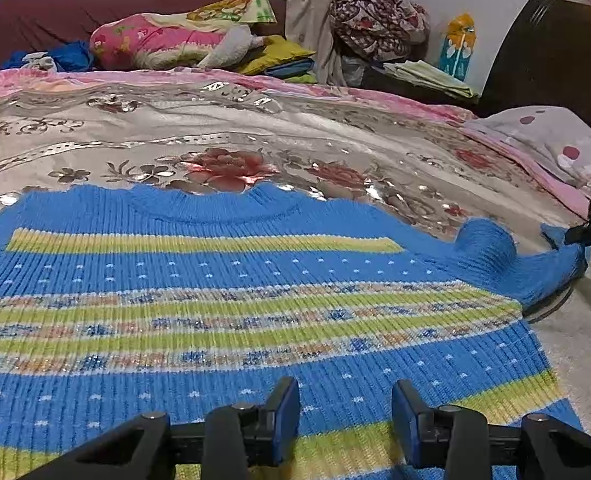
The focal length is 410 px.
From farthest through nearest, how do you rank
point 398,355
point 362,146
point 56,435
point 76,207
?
point 362,146 > point 76,207 > point 398,355 > point 56,435

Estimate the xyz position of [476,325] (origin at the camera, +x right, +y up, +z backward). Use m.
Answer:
(0.112, -0.052, -0.232)

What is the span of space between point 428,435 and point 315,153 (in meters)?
0.459

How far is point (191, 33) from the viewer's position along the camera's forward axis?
1.502 meters

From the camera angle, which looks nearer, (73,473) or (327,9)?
(73,473)

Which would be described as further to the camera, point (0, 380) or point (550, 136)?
point (550, 136)

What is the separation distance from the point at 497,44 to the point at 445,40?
1.022 feet

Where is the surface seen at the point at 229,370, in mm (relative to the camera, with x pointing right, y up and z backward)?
(-30, -56, -172)

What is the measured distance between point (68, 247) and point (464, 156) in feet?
2.494

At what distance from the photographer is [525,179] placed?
777mm

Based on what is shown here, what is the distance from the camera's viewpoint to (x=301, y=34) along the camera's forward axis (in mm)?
1945

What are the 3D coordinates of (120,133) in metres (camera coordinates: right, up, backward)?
(-0.223, 0.139, -0.476)

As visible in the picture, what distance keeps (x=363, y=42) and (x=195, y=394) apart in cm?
197.1

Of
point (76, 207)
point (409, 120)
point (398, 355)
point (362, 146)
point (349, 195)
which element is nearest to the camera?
point (398, 355)

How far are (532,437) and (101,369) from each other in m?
0.161

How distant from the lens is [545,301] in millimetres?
304

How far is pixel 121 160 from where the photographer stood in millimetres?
404

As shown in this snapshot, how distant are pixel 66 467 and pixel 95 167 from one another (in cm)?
37.3

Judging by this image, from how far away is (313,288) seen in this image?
0.239 meters

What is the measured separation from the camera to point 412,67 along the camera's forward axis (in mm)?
1633

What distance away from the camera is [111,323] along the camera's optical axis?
183mm

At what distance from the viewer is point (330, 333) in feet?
0.672

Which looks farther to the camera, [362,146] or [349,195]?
[362,146]
